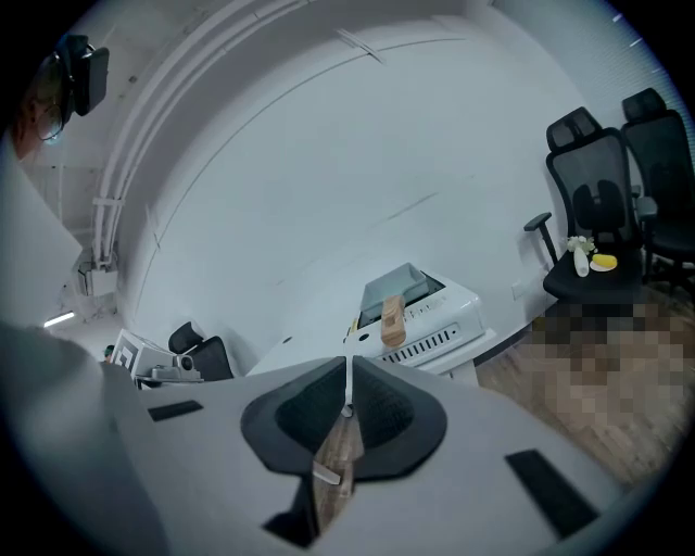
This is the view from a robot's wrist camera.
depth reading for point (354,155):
73.3 centimeters
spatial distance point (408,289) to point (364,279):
47.4 centimeters
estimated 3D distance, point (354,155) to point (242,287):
100.6 centimeters
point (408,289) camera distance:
36.5 centimeters
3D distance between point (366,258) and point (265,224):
58.4 centimeters
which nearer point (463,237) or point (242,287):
point (463,237)
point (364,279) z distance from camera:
83.4 centimeters
